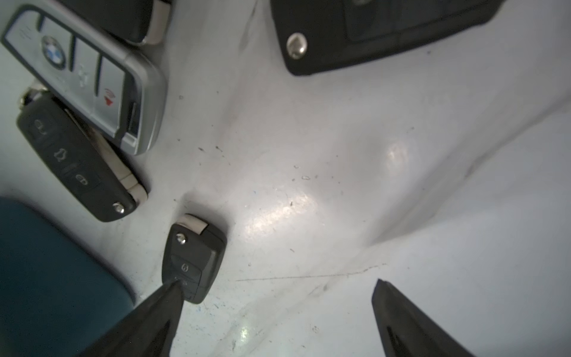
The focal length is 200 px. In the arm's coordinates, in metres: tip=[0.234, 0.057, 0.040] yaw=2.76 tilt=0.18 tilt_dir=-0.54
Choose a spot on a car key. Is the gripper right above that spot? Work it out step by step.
Car key: pixel (195, 248)
Where the gripper would land: (288, 248)
Gap right in the picture ~ -0.049 m
Gap up in the picture ~ 0.008 m
Picture right, in the arm's axes = (cos(yaw), sin(yaw)) = (cos(2.76), sin(2.76)) = (-0.928, 0.372)
Picture up, in the arm's axes = (-sin(yaw), cos(yaw)) = (-0.372, -0.928)
Move = gap right * picture right + gap up * picture up = -0.049 * (-0.928, 0.372) + 0.008 * (-0.372, -0.928) = (0.042, -0.026) m
Goal = tip + move = (0.234, 0.057) + (0.042, -0.026) = (0.276, 0.031) m
Distance to move = sqrt(0.042**2 + (-0.026)**2) = 0.049 m
Lined up (within 0.02 m)? 0.049 >= 0.02, so no
